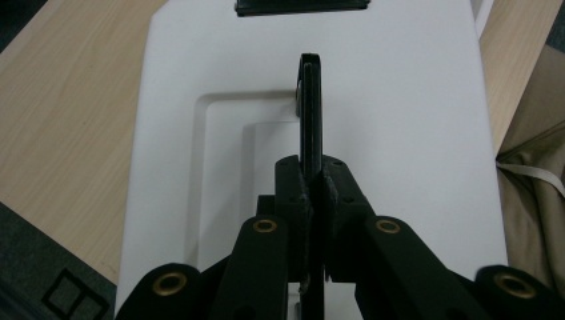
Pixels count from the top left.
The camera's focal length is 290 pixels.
Question: If you stretched a string from the point at [431, 222] straight to the point at [540, 214], how long would it be? (Unit: inches) Just the number.
Answer: 12.4

Question: Relative to the camera, is the point at [489, 55] nearer than the point at [163, 188]?
Answer: no

Question: In this picture, how far from the camera is the point at [65, 258]? (Unit: inches) Just the number.
Answer: 41.1

Question: How far away from the viewer does the point at [137, 59] sit? (Unit: inches) Just the number.
Answer: 14.7

Question: Which of the point at [431, 222] and the point at [540, 214] is at the greater distance from the camera?
Answer: point at [540, 214]

Question: Estimate how far from the lens the point at [529, 62] is. (Unit: inches) Just the number.
Answer: 13.2

Question: Report the point-to-point distance between the point at [529, 62] and the point at [137, 59]. (Unit: inches) Just the number.
Answer: 18.8

